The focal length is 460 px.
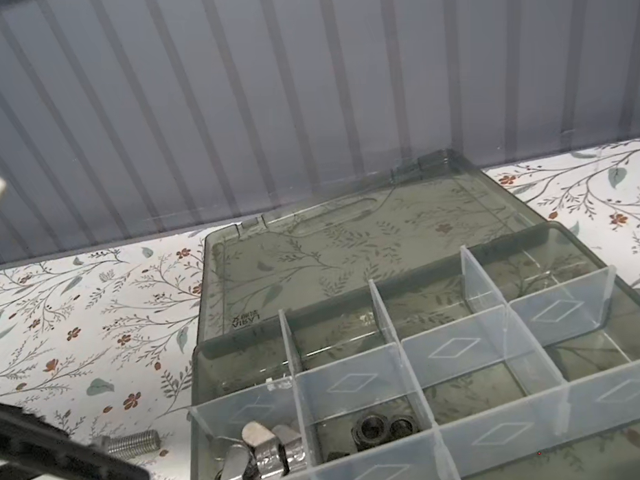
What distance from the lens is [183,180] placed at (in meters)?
0.59

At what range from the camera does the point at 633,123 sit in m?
0.52

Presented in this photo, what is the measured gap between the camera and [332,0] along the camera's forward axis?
18.31 inches

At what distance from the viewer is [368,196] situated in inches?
21.10

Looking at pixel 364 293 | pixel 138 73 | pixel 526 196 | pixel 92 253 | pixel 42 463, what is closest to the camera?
pixel 42 463

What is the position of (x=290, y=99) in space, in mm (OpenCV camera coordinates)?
(-36, -146, 523)

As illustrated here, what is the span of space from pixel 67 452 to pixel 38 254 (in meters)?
0.66

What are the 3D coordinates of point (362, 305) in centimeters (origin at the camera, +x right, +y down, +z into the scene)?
(3.2, 5.0, 37.3)

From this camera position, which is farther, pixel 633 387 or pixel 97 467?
pixel 633 387

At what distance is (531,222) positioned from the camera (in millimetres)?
401

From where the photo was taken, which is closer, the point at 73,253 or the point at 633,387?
the point at 633,387

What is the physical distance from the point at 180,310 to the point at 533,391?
33.3 cm

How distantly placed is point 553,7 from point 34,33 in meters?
0.53

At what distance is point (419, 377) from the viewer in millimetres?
324

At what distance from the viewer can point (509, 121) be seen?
0.53 metres

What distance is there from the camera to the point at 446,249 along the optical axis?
440 millimetres

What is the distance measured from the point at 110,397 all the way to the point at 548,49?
523mm

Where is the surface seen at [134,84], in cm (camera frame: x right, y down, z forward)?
(-21.2, -16.3, 52.2)

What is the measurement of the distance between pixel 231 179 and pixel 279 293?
196 millimetres

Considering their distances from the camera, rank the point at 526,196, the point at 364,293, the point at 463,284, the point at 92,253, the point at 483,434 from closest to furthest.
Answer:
the point at 483,434
the point at 364,293
the point at 463,284
the point at 526,196
the point at 92,253

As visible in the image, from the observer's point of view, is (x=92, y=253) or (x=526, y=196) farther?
(x=92, y=253)

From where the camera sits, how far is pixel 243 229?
54.3cm

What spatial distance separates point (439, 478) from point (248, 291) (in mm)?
254
